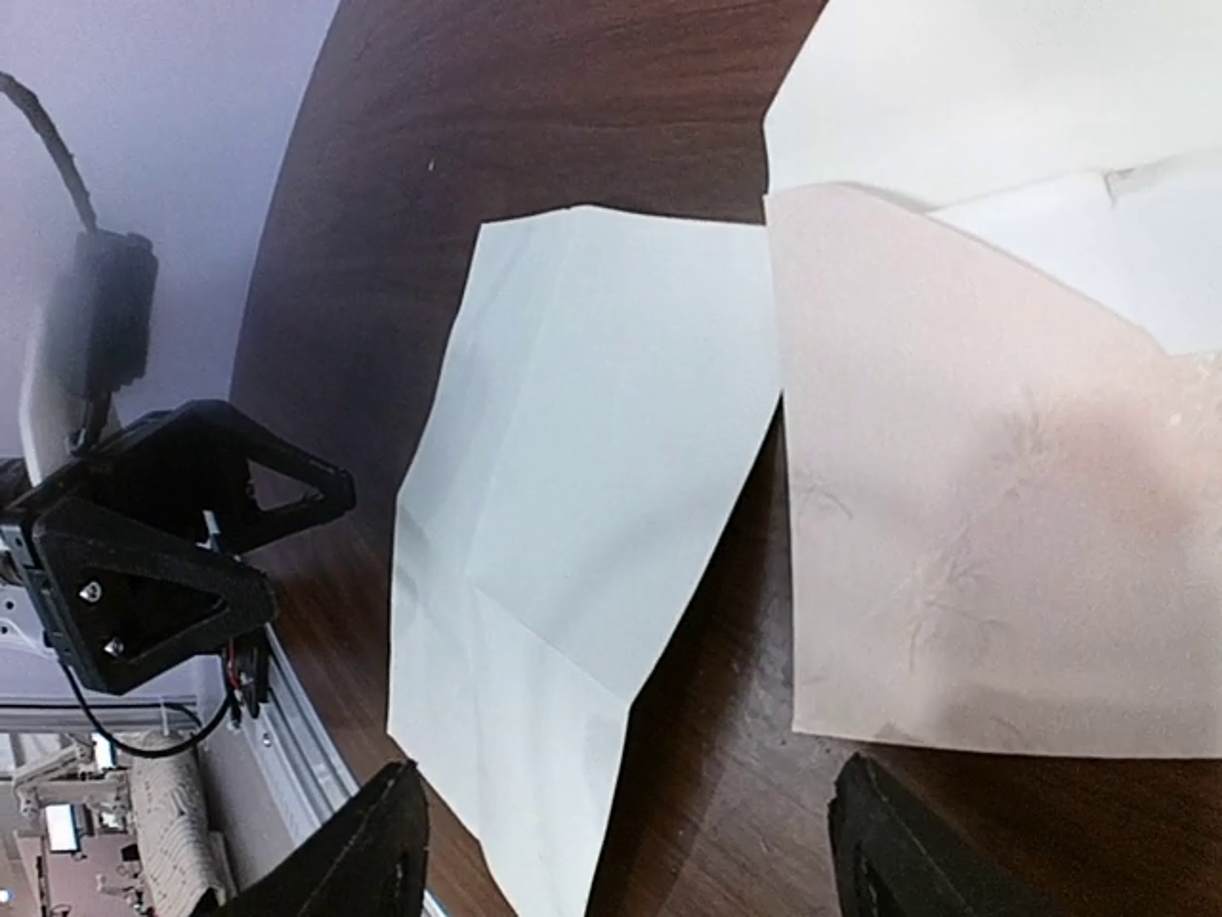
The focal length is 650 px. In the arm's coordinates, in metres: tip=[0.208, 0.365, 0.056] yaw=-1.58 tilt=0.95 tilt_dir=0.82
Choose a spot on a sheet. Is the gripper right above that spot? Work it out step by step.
Sheet: at (608, 390)
Going straight down, the gripper lands at: (782, 742)
Offset right in the image: about -0.046 m
Offset up in the image: about 0.083 m
Image right, in the arm's axes = (cos(yaw), sin(yaw)) = (cos(-1.58), sin(-1.58)) = (-0.009, -1.000)
Image up, in the arm's axes = (-sin(yaw), cos(yaw)) = (1.000, -0.009)
Move = offset right * image right + offset up * image up = -0.046 * (-0.009, -1.000) + 0.083 * (1.000, -0.009) = (0.083, 0.045) m
Goal = tip + move = (0.208, 0.365) + (0.083, 0.045) = (0.291, 0.410) m
Distance to move = sqrt(0.083^2 + 0.045^2) = 0.094 m
Lined up (within 0.02 m)? 0.094 >= 0.02, so no
